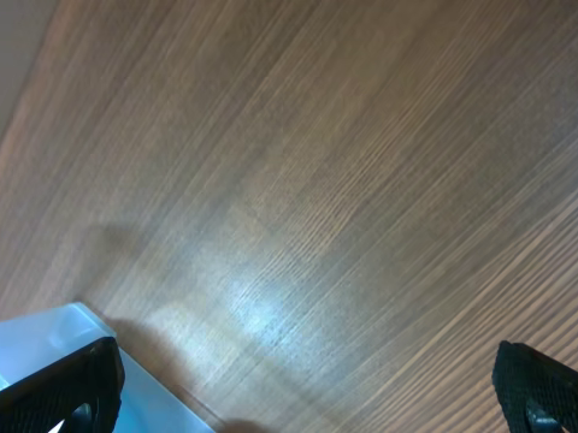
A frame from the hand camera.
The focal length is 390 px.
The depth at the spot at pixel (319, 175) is 0.344m.
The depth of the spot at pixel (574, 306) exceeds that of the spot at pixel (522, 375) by 0.201m.
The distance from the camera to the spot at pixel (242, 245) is 0.382m.
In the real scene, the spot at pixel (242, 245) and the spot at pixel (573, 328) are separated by 0.287m, point to point.
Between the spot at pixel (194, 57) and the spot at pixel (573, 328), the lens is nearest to the spot at pixel (573, 328).
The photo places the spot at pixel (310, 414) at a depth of 0.378m.
